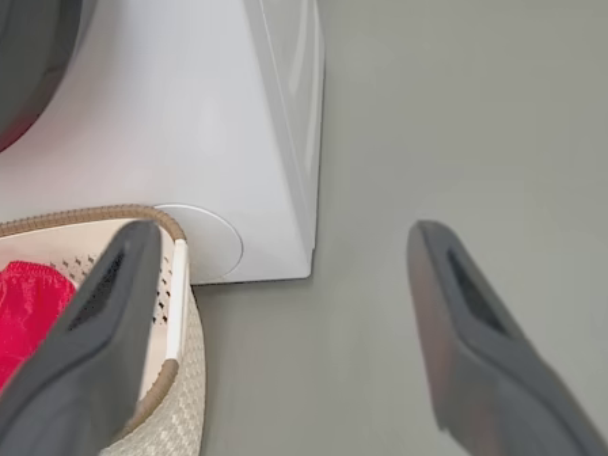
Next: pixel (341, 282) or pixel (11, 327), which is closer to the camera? Pixel (11, 327).
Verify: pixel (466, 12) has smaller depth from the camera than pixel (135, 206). No.
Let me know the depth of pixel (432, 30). About 100.9 cm.
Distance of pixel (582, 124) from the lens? About 80.3 cm.
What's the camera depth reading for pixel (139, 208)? About 58.7 cm.
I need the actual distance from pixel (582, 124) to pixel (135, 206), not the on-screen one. About 53.6 cm.
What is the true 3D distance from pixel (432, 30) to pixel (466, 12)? About 6.7 cm.
